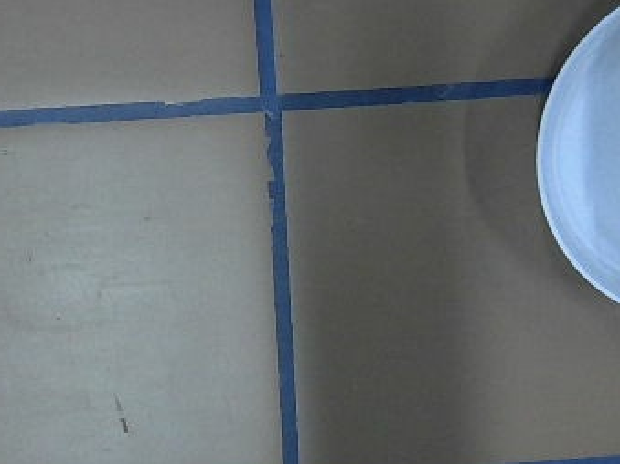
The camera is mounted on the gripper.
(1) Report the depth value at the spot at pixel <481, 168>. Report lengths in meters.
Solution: About 0.518 m
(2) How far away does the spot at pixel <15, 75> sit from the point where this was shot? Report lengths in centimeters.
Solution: About 48.6 cm
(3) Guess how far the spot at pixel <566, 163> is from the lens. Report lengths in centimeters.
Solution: About 51.5 cm
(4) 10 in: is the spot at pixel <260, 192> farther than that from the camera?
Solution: Yes
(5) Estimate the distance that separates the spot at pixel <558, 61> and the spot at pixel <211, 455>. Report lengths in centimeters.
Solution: About 32.1 cm
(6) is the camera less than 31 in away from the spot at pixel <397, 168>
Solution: Yes
